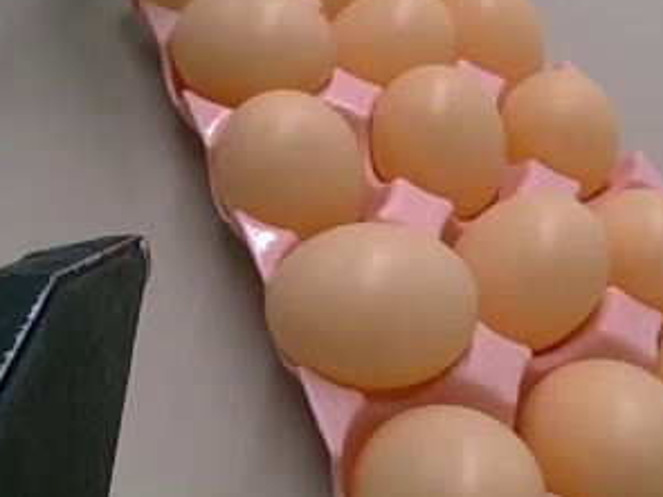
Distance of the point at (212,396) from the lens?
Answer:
9.1 inches
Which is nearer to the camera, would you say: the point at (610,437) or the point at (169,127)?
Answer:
the point at (610,437)
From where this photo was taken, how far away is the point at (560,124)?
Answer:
10.4 inches
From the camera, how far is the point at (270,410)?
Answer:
9.2 inches
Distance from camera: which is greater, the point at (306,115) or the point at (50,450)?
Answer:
the point at (306,115)
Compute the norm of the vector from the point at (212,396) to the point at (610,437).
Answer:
3.9 inches
